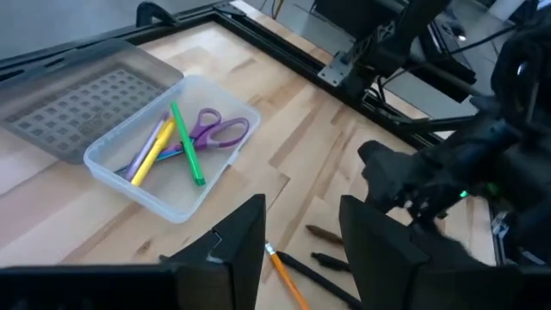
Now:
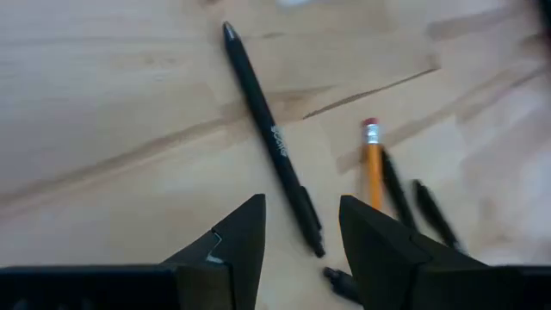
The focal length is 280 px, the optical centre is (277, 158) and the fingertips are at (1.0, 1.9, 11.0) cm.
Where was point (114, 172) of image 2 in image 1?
out of view
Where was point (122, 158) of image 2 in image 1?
out of view
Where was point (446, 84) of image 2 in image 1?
[300, 183]
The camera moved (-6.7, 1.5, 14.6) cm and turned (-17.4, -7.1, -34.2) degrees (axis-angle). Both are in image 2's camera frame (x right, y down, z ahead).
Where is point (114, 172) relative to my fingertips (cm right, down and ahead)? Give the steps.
Match in image 1: out of view, so can't triangulate
Estimated depth ~ 12.7 cm
Right of the camera = (x - centre x) * depth / focal length = (114 - 277) * 12.7 / 280 = -7.4 cm
Down from the camera = (y - centre y) * depth / focal length = (172 - 158) * 12.7 / 280 = 0.6 cm
From the fingertips = (right, down, depth) - fingertips = (-7.4, 0.6, 12.7) - (1.0, 1.9, 11.0) = (-8.4, -1.3, 1.7) cm
Would closing now pinch that exact spot? no
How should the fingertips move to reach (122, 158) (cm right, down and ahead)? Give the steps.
Match in image 1: out of view, so can't triangulate
Estimated depth ~ 12.9 cm
Right of the camera = (x - centre x) * depth / focal length = (122 - 277) * 12.9 / 280 = -7.1 cm
Down from the camera = (y - centre y) * depth / focal length = (158 - 158) * 12.9 / 280 = 0.0 cm
From the fingertips = (right, down, depth) - fingertips = (-7.1, 0.0, 12.9) - (1.0, 1.9, 11.0) = (-8.1, -1.9, 1.9) cm
Would closing now pinch that exact spot? no
